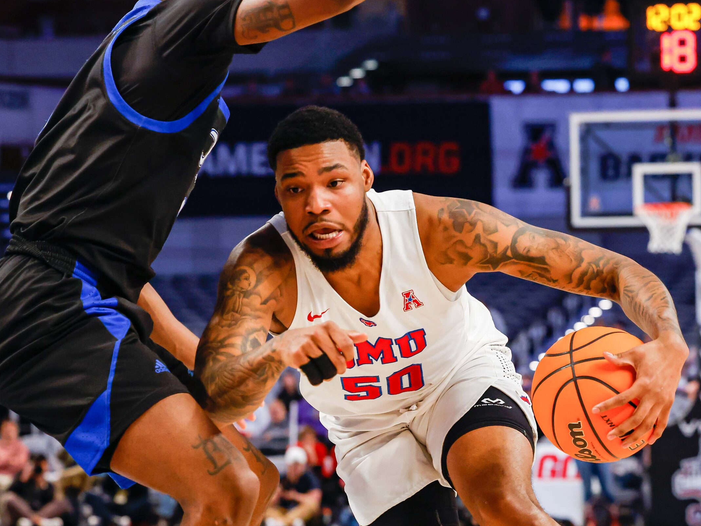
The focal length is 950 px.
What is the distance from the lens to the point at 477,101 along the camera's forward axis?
15.4m

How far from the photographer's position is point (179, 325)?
3.54 meters

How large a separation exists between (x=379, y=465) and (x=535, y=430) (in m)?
0.61

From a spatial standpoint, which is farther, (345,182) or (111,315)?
(345,182)

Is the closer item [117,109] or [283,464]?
[117,109]

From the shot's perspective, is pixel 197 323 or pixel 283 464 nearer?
pixel 283 464

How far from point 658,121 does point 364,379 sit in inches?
300

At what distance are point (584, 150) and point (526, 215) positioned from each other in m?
7.16

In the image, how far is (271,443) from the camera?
11186mm

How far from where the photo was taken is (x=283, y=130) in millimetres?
3396

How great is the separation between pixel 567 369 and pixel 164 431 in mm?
1425

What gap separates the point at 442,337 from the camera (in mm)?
3623

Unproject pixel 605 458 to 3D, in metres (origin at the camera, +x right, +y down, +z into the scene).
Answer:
(0.83, 0.64, 3.11)

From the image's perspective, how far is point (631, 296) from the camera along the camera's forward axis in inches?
126

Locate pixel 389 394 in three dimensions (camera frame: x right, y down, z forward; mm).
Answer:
(148, 496, 3587)

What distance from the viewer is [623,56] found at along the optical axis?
1848 cm

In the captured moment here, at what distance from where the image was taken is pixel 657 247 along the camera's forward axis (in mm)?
9947

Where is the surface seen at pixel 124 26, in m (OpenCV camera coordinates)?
(-0.66, -0.69, 2.75)

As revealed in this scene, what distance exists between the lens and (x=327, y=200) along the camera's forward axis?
333cm

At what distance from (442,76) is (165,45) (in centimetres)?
1669

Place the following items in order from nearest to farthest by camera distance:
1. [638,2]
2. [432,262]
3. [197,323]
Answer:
[432,262] → [638,2] → [197,323]

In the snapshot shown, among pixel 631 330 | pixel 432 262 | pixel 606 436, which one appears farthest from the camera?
pixel 631 330

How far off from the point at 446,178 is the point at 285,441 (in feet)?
18.1
